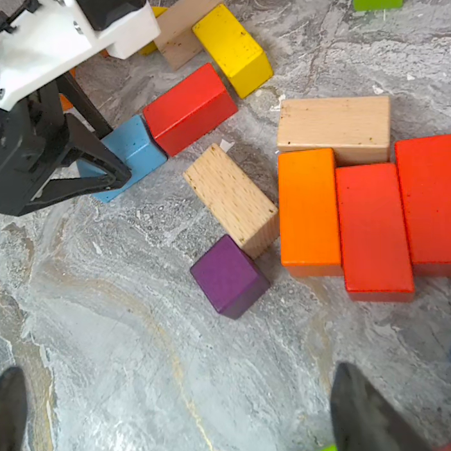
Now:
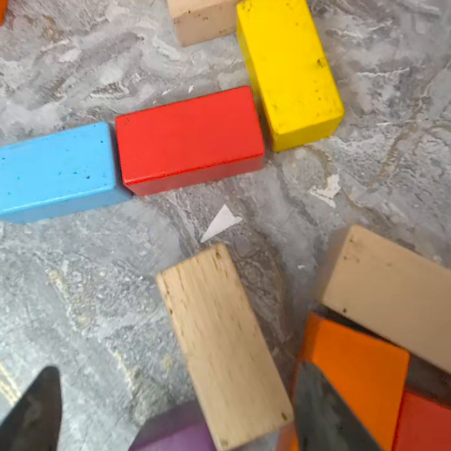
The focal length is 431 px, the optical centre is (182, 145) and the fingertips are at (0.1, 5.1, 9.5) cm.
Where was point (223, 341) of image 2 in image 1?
[227, 189]
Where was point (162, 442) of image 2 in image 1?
[207, 255]
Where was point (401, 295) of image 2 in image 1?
[317, 121]
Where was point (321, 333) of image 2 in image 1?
[282, 162]
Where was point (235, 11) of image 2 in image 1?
[193, 31]
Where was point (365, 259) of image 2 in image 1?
[292, 113]
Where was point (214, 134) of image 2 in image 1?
[197, 92]
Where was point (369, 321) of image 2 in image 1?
[304, 142]
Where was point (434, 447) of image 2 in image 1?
[360, 188]
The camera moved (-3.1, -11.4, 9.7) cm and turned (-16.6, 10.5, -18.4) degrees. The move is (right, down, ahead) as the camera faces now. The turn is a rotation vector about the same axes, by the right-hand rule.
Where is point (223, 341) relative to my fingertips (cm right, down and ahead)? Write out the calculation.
In image 1: (227, 189)
Lens distortion: small
With the camera's turn undone = (227, 189) rotated by (16.6, -10.5, 18.4) degrees = (153, 64)
Disparity in y = 64 - 341 = -277 px
Pixels from centre = 64 - 145 = -81 px
Depth = (focal length * move down - pixels from centre * move ahead) / disparity = (431 * (-11.4) - (-81) * 9.7) / (-277) = (-4913.4 - (-785.7)) / (-277) = -4127.7 / (-277) = 14.9 cm
Right of the camera: about 1.4 cm
Down from the camera: about 6.3 cm
From the fingertips = (right, down, depth) - fingertips = (1.4, 6.3, 14.9) - (0.1, 5.1, 9.5) = (1.3, 1.2, 5.4) cm
Between the fingers? no
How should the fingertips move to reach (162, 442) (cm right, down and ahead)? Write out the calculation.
In image 1: (207, 255)
Lens distortion: small
With the camera's turn undone = (207, 255) rotated by (16.6, -10.5, 18.4) degrees = (113, 120)
Disparity in y = 120 - 442 = -322 px
Pixels from centre = 120 - 145 = -25 px
Depth = (focal length * move down - pixels from centre * move ahead) / disparity = (431 * (-11.4) - (-25) * 9.7) / (-322) = (-4913.4 - (-242.5)) / (-322) = -4670.9 / (-322) = 14.5 cm
Right of the camera: about -0.6 cm
Down from the camera: about 9.3 cm
From the fingertips = (right, down, depth) - fingertips = (-0.6, 9.3, 14.5) - (0.1, 5.1, 9.5) = (-0.7, 4.2, 5.0) cm
Between the fingers? no
